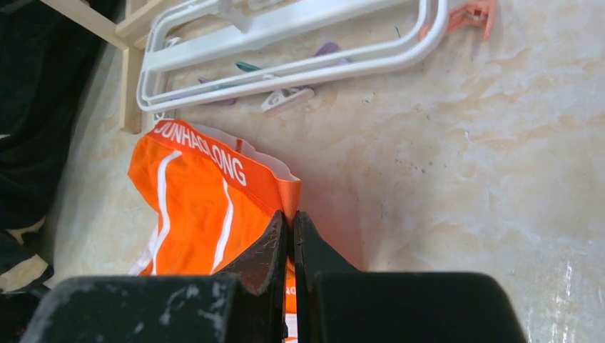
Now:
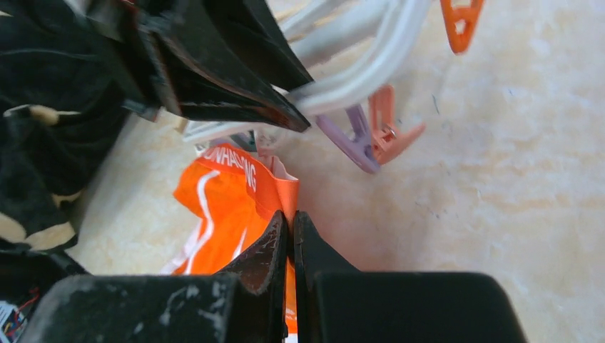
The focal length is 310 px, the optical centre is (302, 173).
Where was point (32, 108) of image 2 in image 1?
out of view
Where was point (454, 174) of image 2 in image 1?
[435, 117]
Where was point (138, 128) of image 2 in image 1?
[88, 137]
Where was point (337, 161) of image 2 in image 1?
[300, 128]
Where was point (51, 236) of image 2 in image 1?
[21, 274]
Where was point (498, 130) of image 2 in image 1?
[478, 52]
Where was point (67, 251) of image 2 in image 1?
[45, 283]
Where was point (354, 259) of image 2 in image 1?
[338, 238]
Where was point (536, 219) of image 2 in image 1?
[539, 152]
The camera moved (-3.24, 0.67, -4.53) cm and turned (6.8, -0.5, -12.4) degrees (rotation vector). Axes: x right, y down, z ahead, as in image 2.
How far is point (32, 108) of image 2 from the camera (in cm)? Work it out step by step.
Same point in image 1: out of view, so can't triangulate
Estimated depth ≈ 42.5 cm
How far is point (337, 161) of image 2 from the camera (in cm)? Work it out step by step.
Same point in image 1: (300, 128)
Lens distortion: small
With the camera's turn undone = (300, 128) rotated by (-6.8, 0.5, 12.4) degrees = (308, 166)
Parallax in x = 308 − 337 = -29 px
Pixels from centre = 308 − 302 = 6 px
Depth = (focal length × move right − pixels from centre × move ahead) / parallax = (310 × (-3.24) − 6 × (-4.53)) / (-29) = (-1004.4 − (-27.18)) / (-29) = -977.22 / (-29) = 33.7 cm
